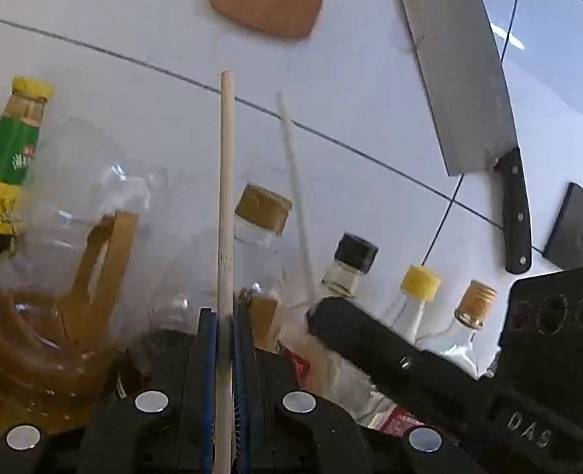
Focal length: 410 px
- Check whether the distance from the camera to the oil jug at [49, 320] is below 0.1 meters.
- No
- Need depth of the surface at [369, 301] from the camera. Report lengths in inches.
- 15.2 inches.
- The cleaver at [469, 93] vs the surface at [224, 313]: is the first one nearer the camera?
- No
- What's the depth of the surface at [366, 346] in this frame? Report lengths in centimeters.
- Looks like 15.0 centimeters.
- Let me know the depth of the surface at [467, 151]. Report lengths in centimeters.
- Its depth is about 35.6 centimeters.
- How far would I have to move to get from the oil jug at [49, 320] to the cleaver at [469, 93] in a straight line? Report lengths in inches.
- Straight line: 15.4 inches.
